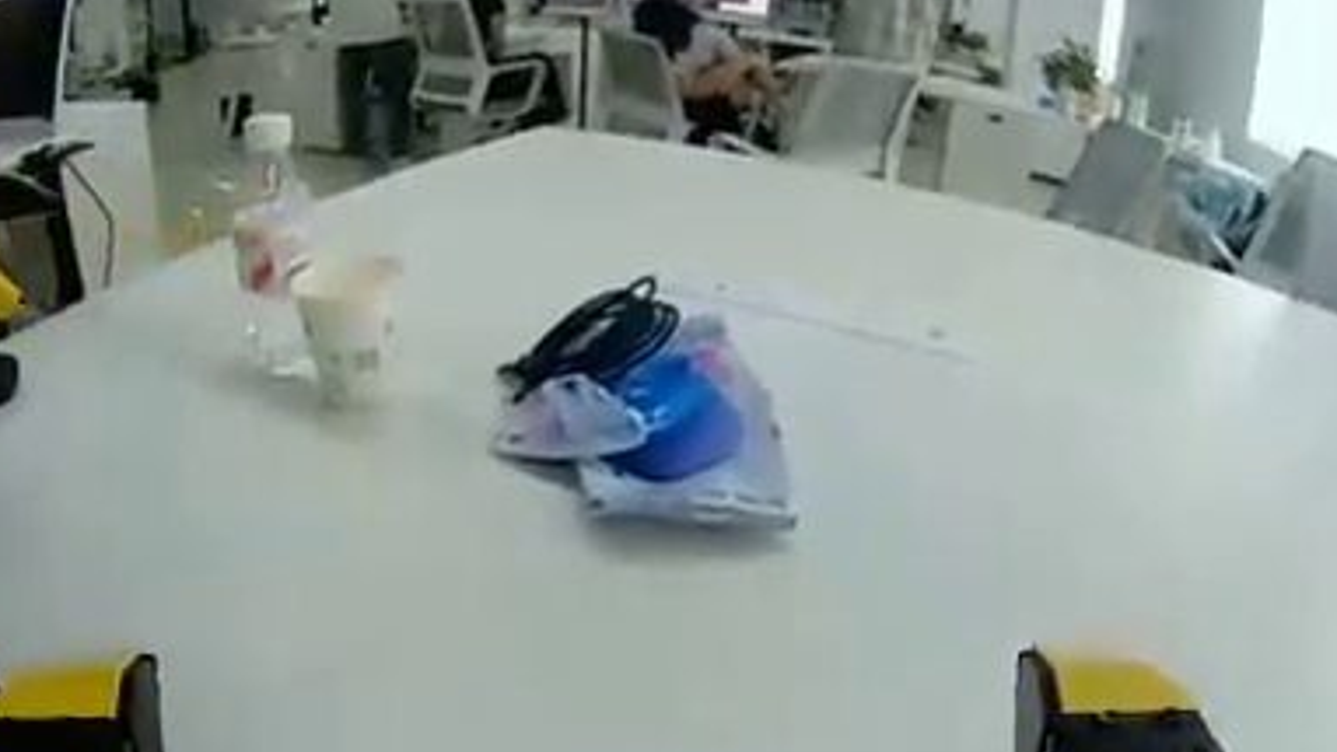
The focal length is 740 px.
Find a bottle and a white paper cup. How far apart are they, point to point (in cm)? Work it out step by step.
Bottle: pixel (271, 222), depth ≈ 43.9 cm
White paper cup: pixel (341, 299), depth ≈ 41.2 cm
Gap across the image ≈ 7.9 cm
Depth gap = 43.9 - 41.2 = 2.7 cm
Total distance = sqrt(gap across the image^2 + depth gap^2) = sqrt(7.9^2 + 2.7^2) = 8.3 cm
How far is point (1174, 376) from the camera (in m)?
0.53
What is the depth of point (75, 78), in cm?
452.9
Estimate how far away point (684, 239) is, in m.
0.77
